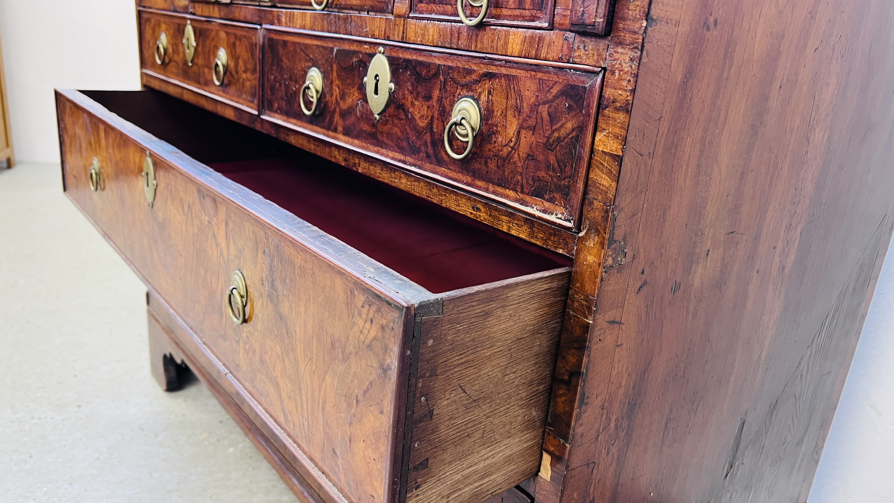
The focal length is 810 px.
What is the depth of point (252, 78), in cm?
105.9
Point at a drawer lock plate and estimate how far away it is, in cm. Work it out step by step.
Location: (378, 83)
Endpoints: (376, 120), (380, 47)
Span in the image = sqrt((380 - 376)**2 + (120 - 47)**2) = 73 px
Real span ~ 7.4 cm
Distance = focal length * real span / span in the image = 810 * 7.4 / 73 = 82.1 cm
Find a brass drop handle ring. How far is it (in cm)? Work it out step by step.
Location: (463, 126)
Endpoints: (455, 158), (470, 97)
Span in the image = sqrt((470 - 455)**2 + (158 - 97)**2) = 63 px
Real span ~ 5.7 cm
Distance = focal length * real span / span in the image = 810 * 5.7 / 63 = 73.3 cm
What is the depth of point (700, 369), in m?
0.810
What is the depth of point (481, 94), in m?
0.725
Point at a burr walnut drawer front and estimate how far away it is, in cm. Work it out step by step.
Location: (434, 109)
Endpoints: (265, 69), (589, 152)
Span in the image = sqrt((589 - 265)**2 + (152 - 69)**2) = 334 px
Real span ~ 31.2 cm
Distance = focal length * real span / span in the image = 810 * 31.2 / 334 = 75.7 cm
